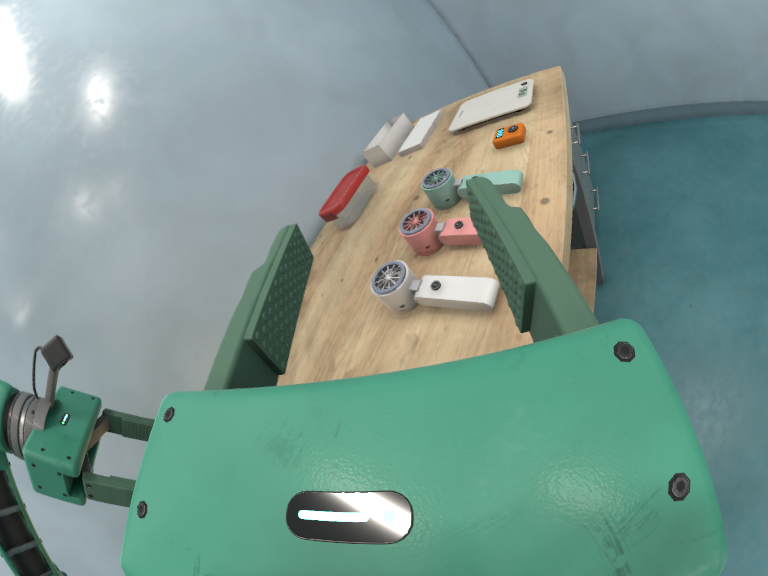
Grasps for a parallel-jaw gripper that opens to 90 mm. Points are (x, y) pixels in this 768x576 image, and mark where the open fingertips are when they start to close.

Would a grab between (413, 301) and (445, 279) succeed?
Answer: No

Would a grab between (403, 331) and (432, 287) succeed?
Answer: No

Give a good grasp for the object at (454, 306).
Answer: [[426, 318], [428, 268]]

